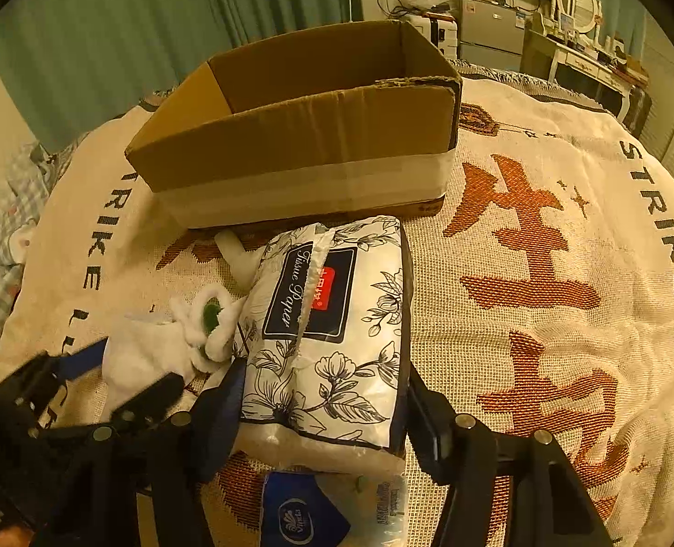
Could you estimate how far the spot at pixel (269, 208) is from the camera?
Options: 4.8 cm | 9.5 cm | 19.0 cm | 2.4 cm
Answer: 19.0 cm
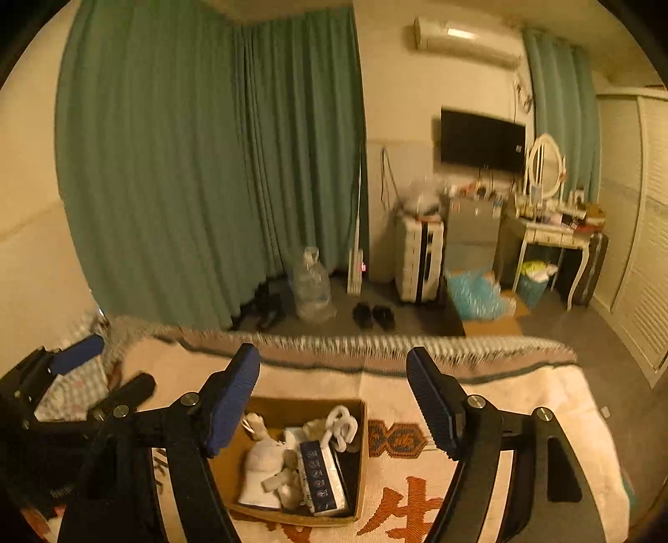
Could you estimate how far the spot at pixel (458, 104) is from the camera?
Options: 140.7 cm | 229.6 cm | 374.6 cm
Answer: 140.7 cm
